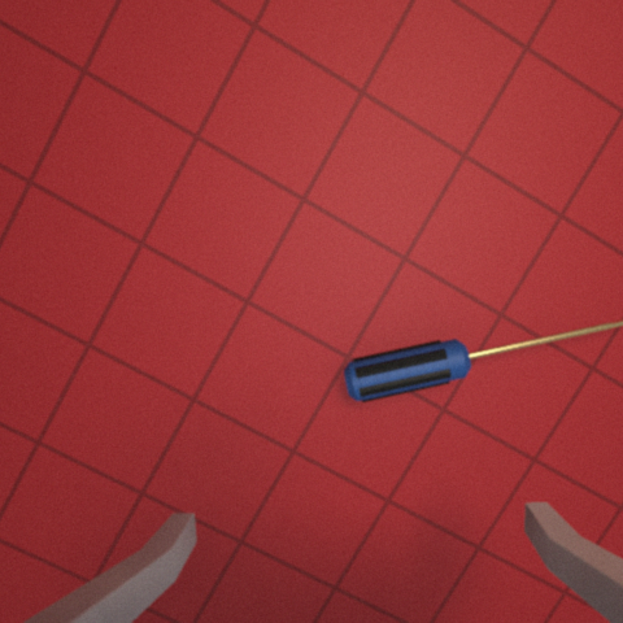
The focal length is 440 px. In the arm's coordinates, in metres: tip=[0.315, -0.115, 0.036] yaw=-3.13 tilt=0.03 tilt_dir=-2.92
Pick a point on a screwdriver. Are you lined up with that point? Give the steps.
Screwdriver: at (432, 364)
Going straight down, the gripper lands at: (353, 431)
Gap right in the image ≈ 0.034 m
Gap up in the image ≈ 0.036 m
Image right, in the arm's axes = (cos(yaw), sin(yaw)) = (cos(-3.13), sin(-3.13)) = (-1.000, -0.012)
Image up, in the arm's axes = (-sin(yaw), cos(yaw)) = (0.012, -1.000)
Move = gap right * image right + gap up * image up = 0.034 * (-1.000, -0.012) + 0.036 * (0.012, -1.000) = (-0.034, -0.036) m
New position = tip + move = (0.315, -0.115) + (-0.034, -0.036) = (0.281, -0.151) m
Length of the move = sqrt((-0.034)^2 + (-0.036)^2) = 0.050 m
Lined up (within 0.02 m)? 0.050 >= 0.02, so no
